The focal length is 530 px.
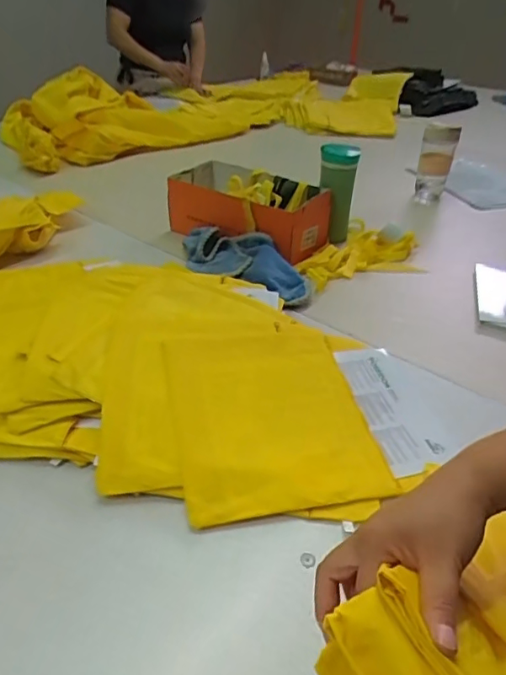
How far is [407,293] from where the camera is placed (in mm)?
974

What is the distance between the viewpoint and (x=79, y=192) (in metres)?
1.51

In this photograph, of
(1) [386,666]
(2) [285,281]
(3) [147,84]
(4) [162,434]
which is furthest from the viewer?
(3) [147,84]

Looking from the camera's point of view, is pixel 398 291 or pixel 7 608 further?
pixel 398 291

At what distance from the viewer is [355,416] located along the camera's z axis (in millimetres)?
662

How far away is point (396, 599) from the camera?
302mm

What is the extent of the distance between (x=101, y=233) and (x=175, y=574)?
0.75 meters

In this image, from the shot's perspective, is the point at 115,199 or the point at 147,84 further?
the point at 147,84

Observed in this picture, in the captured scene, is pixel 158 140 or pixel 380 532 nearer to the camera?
pixel 380 532

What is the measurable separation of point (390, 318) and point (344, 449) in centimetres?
36.9

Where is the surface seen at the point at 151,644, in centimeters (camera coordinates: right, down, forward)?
(-8.6, 25.7, 44.3)

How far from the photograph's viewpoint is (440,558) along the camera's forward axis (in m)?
0.32

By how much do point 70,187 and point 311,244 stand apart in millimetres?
825

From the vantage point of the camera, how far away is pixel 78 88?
164.0cm

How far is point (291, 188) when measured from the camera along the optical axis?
3.471 ft

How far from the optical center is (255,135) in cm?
169.2

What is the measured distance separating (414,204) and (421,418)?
90.3cm

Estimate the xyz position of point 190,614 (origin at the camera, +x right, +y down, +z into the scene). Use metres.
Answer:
(-0.055, 0.243, 0.462)

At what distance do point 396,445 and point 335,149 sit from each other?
0.64 metres

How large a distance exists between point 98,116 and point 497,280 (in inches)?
44.76

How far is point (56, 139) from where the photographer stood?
57.94 inches

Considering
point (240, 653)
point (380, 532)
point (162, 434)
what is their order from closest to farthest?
point (380, 532) < point (240, 653) < point (162, 434)

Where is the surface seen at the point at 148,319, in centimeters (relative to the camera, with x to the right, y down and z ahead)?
(-14.6, -2.5, 73.7)
